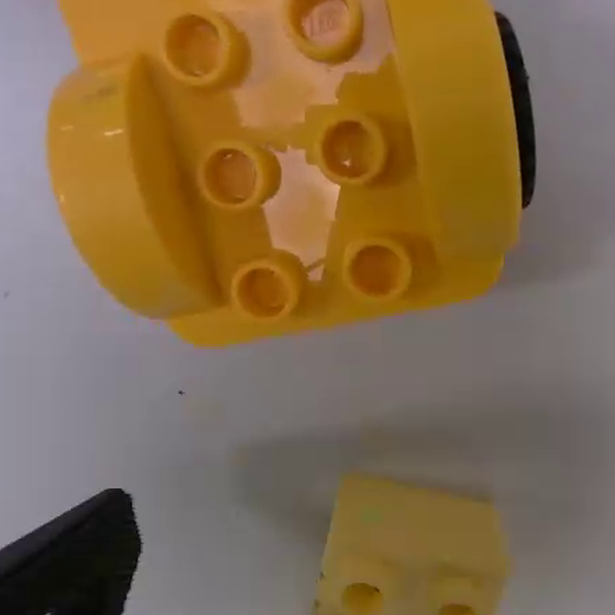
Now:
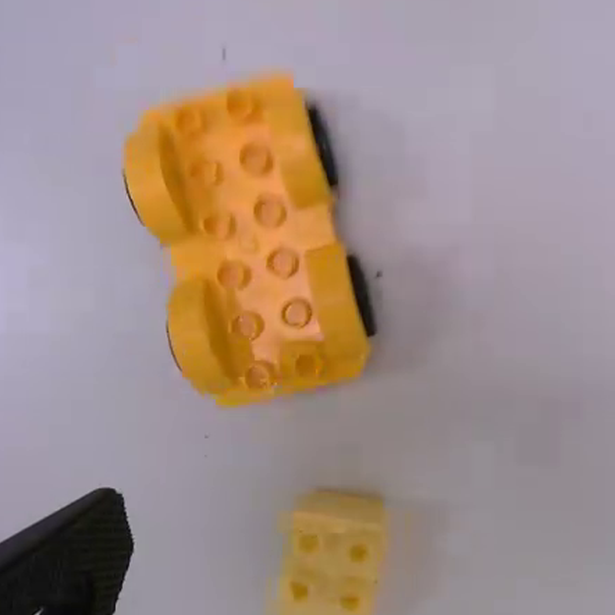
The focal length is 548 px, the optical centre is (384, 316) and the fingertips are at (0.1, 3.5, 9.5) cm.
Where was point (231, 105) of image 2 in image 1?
out of view
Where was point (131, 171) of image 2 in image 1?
out of view
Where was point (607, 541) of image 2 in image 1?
out of view
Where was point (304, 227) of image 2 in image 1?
out of view
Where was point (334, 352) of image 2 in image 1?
[443, 245]
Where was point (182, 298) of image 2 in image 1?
[83, 100]
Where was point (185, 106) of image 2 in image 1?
out of view
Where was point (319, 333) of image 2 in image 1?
[408, 196]
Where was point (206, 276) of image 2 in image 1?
[143, 47]
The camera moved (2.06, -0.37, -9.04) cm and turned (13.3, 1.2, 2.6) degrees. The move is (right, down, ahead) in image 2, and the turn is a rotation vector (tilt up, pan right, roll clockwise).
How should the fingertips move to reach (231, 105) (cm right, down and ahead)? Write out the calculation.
In image 1: out of view, so can't triangulate
Depth by eye ≈ 15.8 cm
Right of the camera = (x − centre x) × depth / focal length = (231 − 384) × 15.8 / 548 = -4.4 cm
Down from the camera = (y − centre y) × depth / focal length = (105 − 316) × 15.8 / 548 = -6.1 cm
Offset = (right, down, depth) − fingertips = (-4.4, -6.1, 15.8) − (0.1, 3.5, 9.5) = (-4.5, -9.6, 6.3) cm
Between the fingers? no
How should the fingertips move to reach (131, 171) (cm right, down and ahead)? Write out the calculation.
In image 1: out of view, so can't triangulate
Depth by eye ≈ 15.1 cm
Right of the camera = (x − centre x) × depth / focal length = (131 − 384) × 15.1 / 548 = -7.0 cm
Down from the camera = (y − centre y) × depth / focal length = (171 − 316) × 15.1 / 548 = -4.0 cm
Offset = (right, down, depth) − fingertips = (-7.0, -4.0, 15.1) − (0.1, 3.5, 9.5) = (-7.1, -7.5, 5.6) cm
Between the fingers? no
